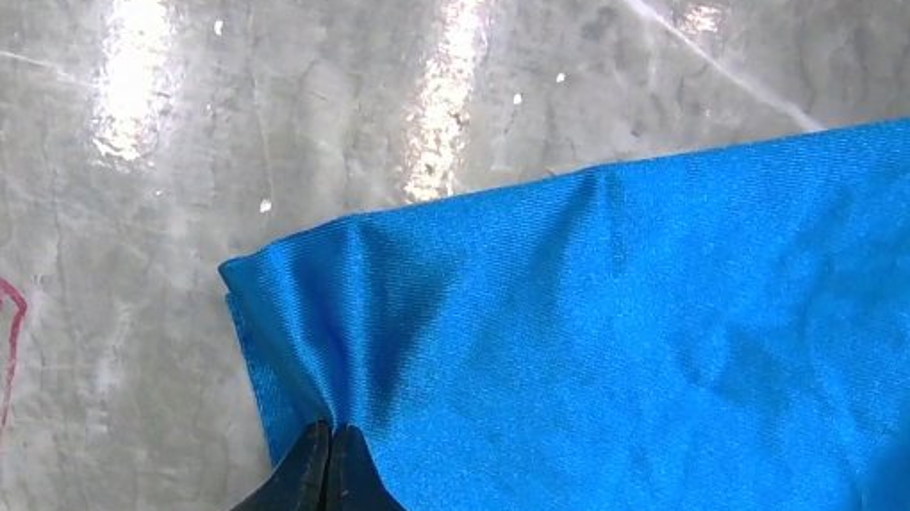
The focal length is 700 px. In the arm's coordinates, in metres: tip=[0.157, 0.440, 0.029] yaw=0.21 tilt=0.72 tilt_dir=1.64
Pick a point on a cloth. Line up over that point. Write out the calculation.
Cloth: pixel (634, 363)
Where the gripper would land: (327, 428)
Error right in the picture ≈ 0.072 m
Error up in the picture ≈ 0.014 m
Picture right, in the arm's axes = (cos(yaw), sin(yaw)) = (cos(0.21), sin(0.21)) = (0.978, 0.208)
Picture up, in the arm's axes = (-sin(yaw), cos(yaw)) = (-0.208, 0.978)
Move = error right × picture right + error up × picture up = 0.072 × (0.978, 0.208) + 0.014 × (-0.208, 0.978) = (0.068, 0.029) m
New position = tip + move = (0.157, 0.440) + (0.068, 0.029) = (0.225, 0.469) m
Distance to move = √(0.068² + 0.029²) = 0.074 m
Lined up before moving (within 0.02 m)? 0.074 ≥ 0.02, so no
